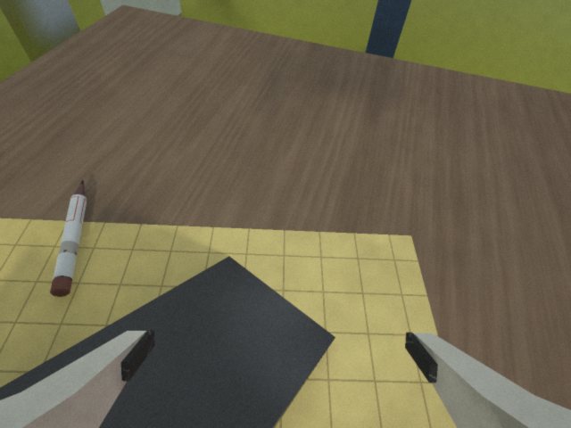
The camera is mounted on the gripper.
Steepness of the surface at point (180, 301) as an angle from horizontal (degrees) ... 26°
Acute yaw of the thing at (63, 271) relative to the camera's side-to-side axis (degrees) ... 77°
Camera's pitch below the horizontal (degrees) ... 52°
